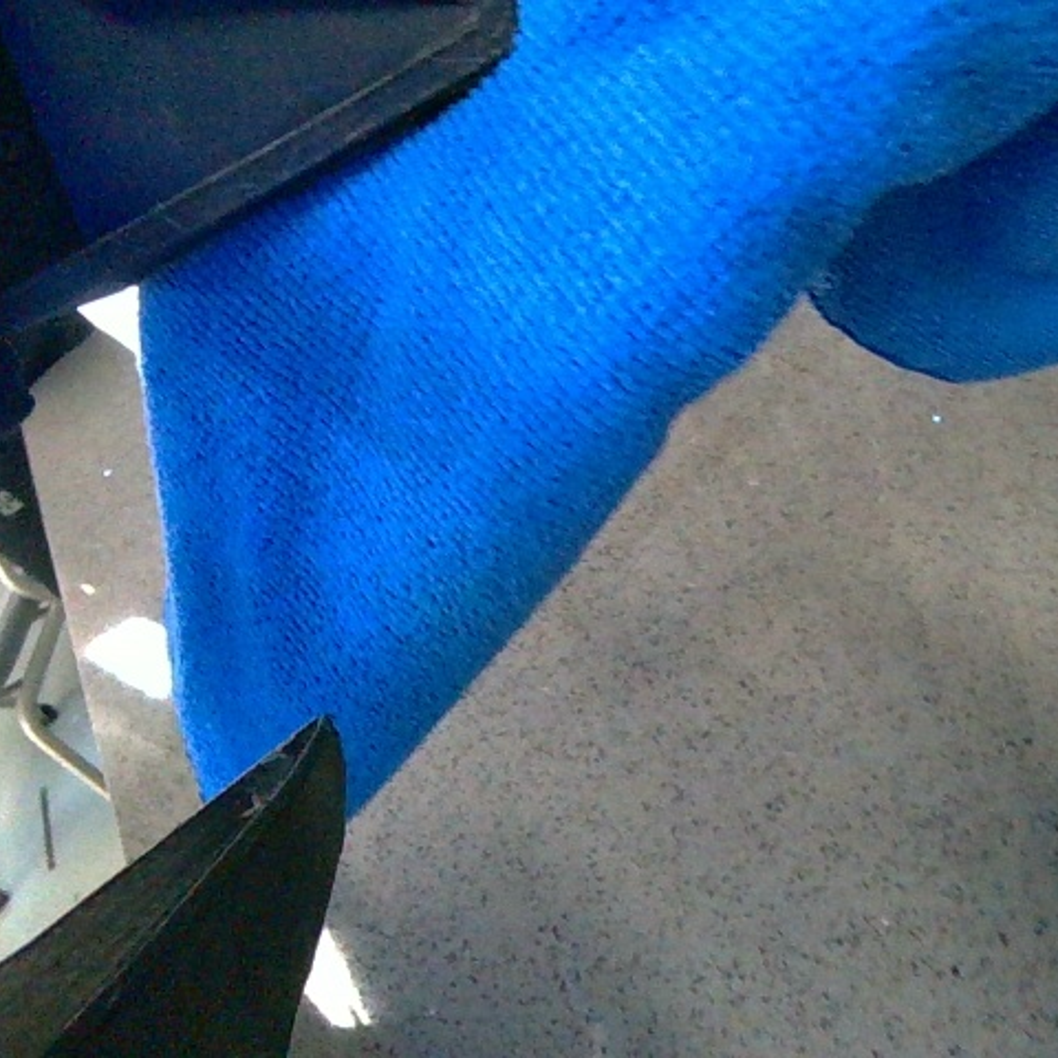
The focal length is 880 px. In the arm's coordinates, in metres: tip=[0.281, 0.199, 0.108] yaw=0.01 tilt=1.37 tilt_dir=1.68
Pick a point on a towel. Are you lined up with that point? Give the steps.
Towel: pixel (481, 329)
Spot straight below the gripper: below the image
Error right in the image ≈ -0.014 m
Error up in the image ≈ 0.048 m
Image right, in the arm's axes = (cos(yaw), sin(yaw)) = (cos(0.01), sin(0.01)) = (1.000, 0.010)
Image up, in the arm's axes = (-sin(yaw), cos(yaw)) = (-0.010, 1.000)
Move = error right × image right + error up × image up = -0.014 × (1.000, 0.010) + 0.048 × (-0.010, 1.000) = (-0.014, 0.048) m
Target = tip + move = (0.281, 0.199) + (-0.014, 0.048) = (0.267, 0.247) m
Distance to move = √((-0.014)² + 0.048²) = 0.050 m
Lined up (within 0.02 m)? 0.050 ≥ 0.02, so no
